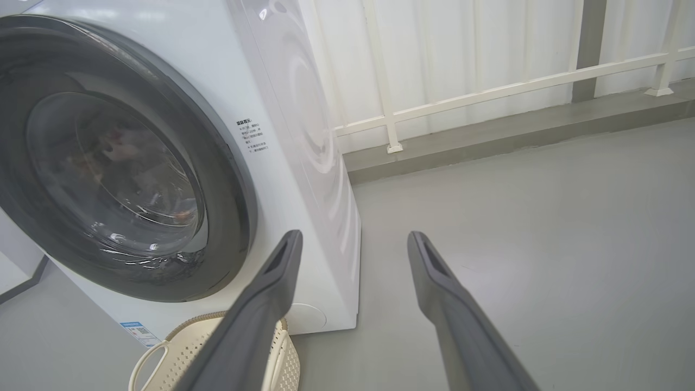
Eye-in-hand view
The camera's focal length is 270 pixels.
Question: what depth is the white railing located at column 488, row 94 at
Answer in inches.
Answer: 47 in

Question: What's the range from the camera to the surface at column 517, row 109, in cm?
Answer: 129 cm

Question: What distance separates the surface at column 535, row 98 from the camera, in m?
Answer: 1.25 m

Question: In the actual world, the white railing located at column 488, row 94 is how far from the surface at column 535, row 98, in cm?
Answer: 28 cm

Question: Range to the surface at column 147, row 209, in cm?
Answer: 48 cm

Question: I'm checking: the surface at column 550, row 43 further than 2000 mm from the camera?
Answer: no

